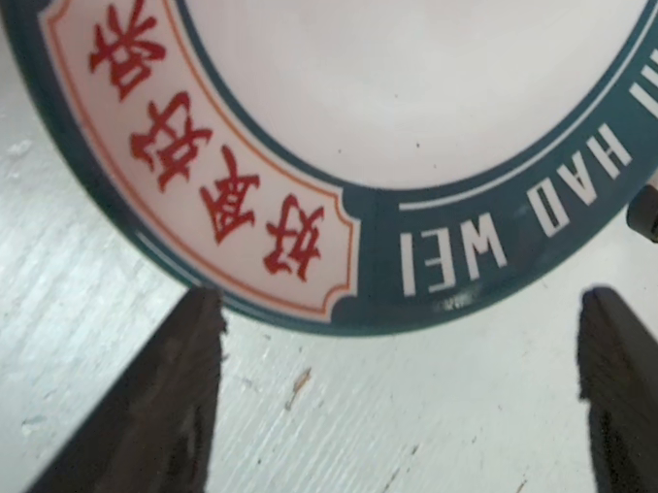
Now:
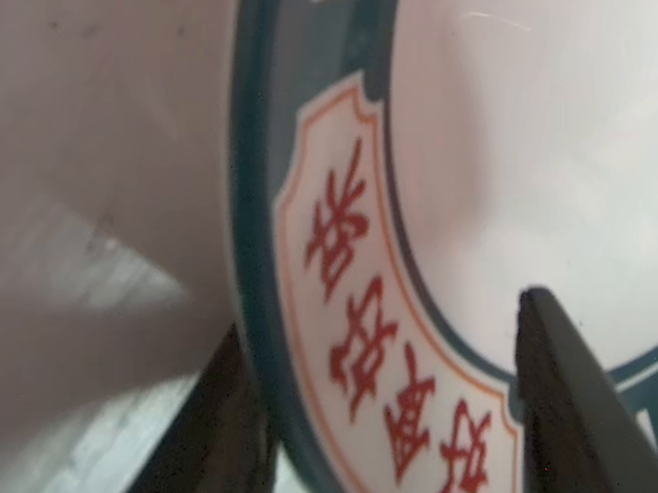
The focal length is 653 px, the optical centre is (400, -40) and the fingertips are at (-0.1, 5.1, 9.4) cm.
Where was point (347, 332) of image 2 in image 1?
[151, 127]
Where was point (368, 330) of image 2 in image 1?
[176, 129]
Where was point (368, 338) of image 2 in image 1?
[176, 135]
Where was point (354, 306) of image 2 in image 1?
[157, 109]
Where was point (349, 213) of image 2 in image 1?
[140, 40]
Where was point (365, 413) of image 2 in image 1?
[177, 188]
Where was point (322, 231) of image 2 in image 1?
[108, 48]
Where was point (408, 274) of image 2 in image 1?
[219, 96]
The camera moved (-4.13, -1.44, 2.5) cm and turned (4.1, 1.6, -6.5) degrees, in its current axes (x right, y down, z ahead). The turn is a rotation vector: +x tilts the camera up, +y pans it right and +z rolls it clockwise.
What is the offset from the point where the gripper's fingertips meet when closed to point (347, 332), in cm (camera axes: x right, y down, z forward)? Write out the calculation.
Match in image 1: (151, 127)
Lens distortion: small
Corrected for the turn = (151, 127) rotated by (-4.1, -1.6, 6.5) degrees = (104, 148)
Disparity in x = 104 - 347 = -243 px
Pixels from centre = 104 - 400 = -296 px
Depth = (focal length * move right - pixels from centre * move ahead) / disparity = (653 * (-4.13) - (-296) * 2.5) / (-243) = (-2696.89 - (-740)) / (-243) = -1956.89 / (-243) = 8.1 cm
Right of the camera: about -0.7 cm
Down from the camera: about 4.3 cm
Offset = (right, down, depth) - fingertips = (-0.7, 4.3, 8.1) - (-0.1, 5.1, 9.4) = (-0.6, -0.8, -1.3) cm
Would the fingertips close on that exact spot? maybe
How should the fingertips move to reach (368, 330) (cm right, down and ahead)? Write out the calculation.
Match in image 1: (176, 129)
Lens distortion: small
Corrected for the turn = (176, 129) rotated by (-4.1, -1.6, 6.5) degrees = (130, 153)
Disparity in x = 130 - 368 = -238 px
Pixels from centre = 130 - 400 = -270 px
Depth = (focal length * move right - pixels from centre * move ahead) / disparity = (653 * (-4.13) - (-270) * 2.5) / (-238) = (-2696.89 - (-675)) / (-238) = -2021.89 / (-238) = 8.5 cm
Right of the camera: about -0.4 cm
Down from the camera: about 4.5 cm
Offset = (right, down, depth) - fingertips = (-0.4, 4.5, 8.5) - (-0.1, 5.1, 9.4) = (-0.3, -0.6, -0.9) cm
Would the fingertips close on that exact spot? yes
